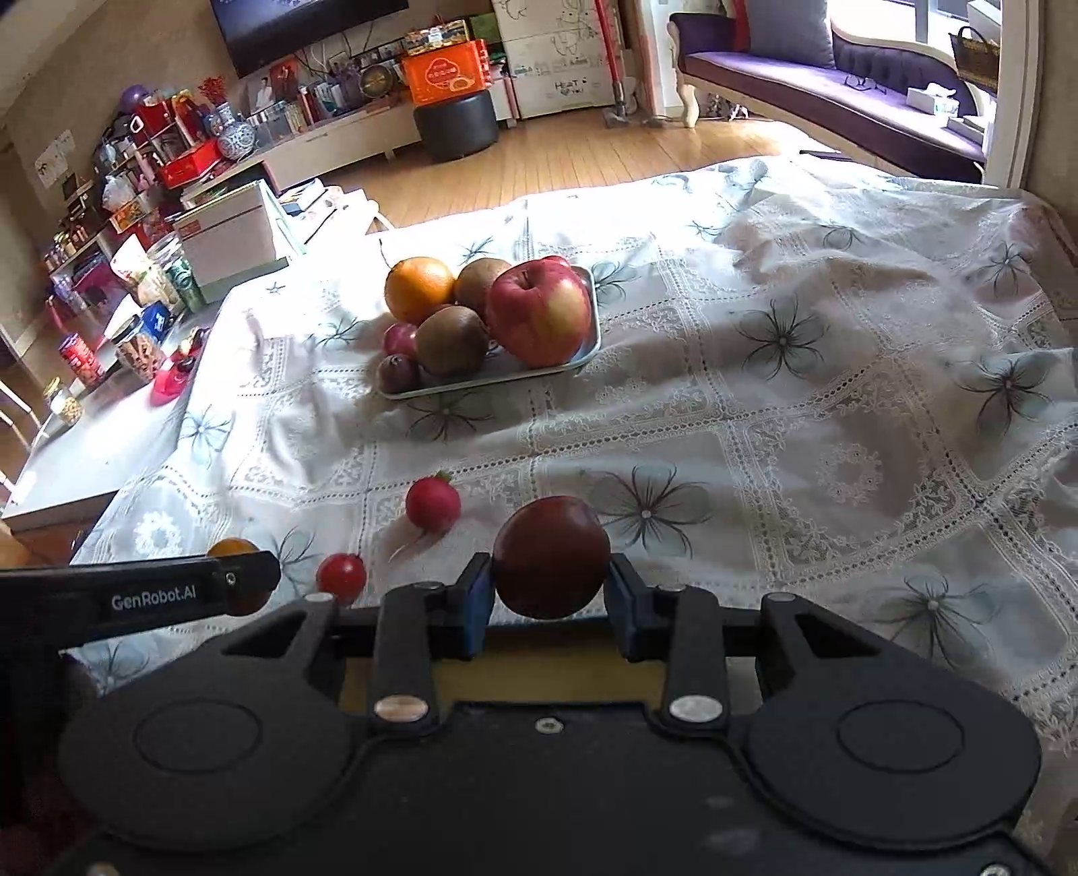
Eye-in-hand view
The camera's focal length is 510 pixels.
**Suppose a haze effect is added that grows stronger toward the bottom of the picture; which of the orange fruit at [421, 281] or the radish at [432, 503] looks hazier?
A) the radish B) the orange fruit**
A) the radish

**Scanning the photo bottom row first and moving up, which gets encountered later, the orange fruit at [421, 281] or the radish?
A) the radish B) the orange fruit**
B) the orange fruit

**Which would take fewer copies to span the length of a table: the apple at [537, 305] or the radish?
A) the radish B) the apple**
B) the apple

